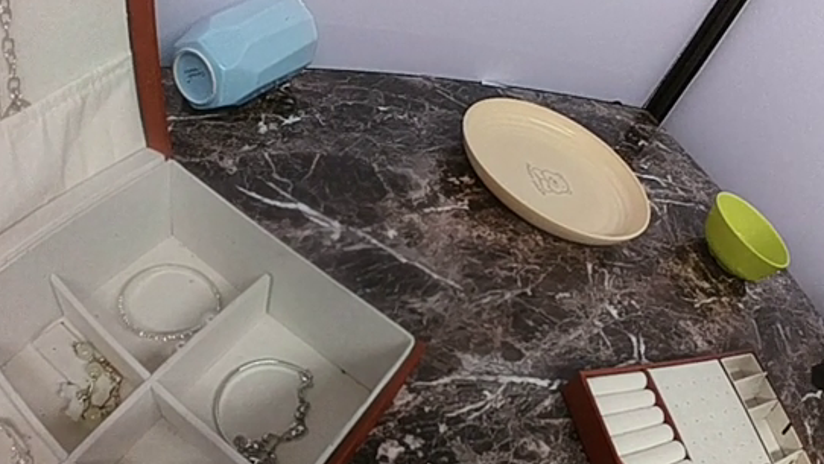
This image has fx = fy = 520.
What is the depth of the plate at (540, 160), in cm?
47.8
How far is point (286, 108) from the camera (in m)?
0.413
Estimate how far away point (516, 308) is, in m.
0.365
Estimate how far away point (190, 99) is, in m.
0.349
